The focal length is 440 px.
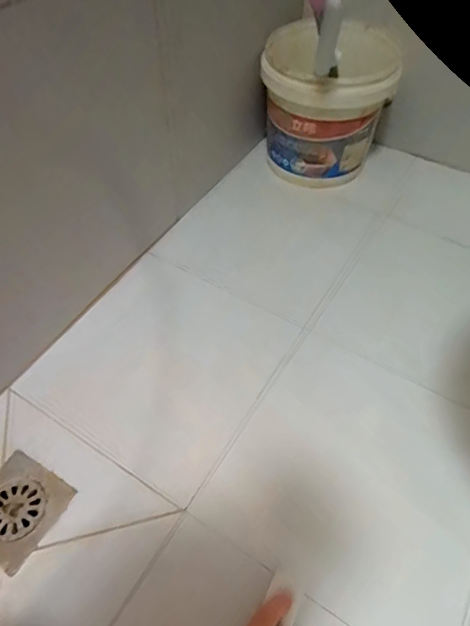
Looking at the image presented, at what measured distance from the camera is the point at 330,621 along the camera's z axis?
44.6 centimetres

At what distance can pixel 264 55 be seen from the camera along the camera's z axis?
71.4 centimetres

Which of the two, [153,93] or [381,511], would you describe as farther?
[153,93]

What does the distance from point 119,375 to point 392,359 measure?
385 millimetres

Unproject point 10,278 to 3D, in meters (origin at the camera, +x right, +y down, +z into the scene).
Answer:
(-0.268, -0.041, 0.522)

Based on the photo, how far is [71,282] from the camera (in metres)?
0.600

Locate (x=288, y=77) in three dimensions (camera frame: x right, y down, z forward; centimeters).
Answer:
(8.1, -36.1, 67.2)

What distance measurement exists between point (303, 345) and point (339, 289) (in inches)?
4.66

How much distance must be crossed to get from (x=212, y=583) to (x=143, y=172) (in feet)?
1.850

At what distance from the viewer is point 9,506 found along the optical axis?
1.680 feet

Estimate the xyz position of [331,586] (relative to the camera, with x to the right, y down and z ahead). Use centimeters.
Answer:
(10.2, 29.1, 46.7)

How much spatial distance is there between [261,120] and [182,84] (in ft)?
0.752

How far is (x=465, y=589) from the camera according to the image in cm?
45.2

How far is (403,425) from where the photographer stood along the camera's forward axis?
56.5 cm

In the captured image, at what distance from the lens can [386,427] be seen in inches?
22.20

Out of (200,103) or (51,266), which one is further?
(200,103)

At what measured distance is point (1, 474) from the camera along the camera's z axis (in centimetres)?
53.0

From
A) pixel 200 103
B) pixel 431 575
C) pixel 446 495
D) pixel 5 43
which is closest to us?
pixel 5 43

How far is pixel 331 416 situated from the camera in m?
0.575

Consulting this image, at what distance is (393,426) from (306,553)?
190mm

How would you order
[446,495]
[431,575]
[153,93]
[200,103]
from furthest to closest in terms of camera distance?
[200,103], [153,93], [446,495], [431,575]

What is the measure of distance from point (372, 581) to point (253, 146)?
0.740 metres

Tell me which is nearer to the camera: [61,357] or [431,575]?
[431,575]
